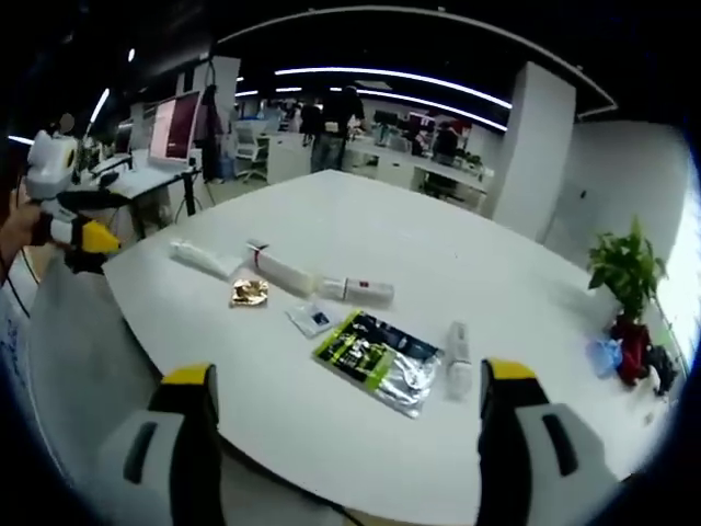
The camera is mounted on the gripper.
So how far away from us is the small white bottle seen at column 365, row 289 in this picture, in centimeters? approx. 37.1 cm
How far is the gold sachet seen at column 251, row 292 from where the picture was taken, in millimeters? approx. 357 mm
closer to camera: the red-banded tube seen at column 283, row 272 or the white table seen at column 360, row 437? the white table
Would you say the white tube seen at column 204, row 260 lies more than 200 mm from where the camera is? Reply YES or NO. YES
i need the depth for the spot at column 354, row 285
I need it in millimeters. approx. 374 mm
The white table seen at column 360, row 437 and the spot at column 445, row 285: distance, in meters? approx. 0.357 m
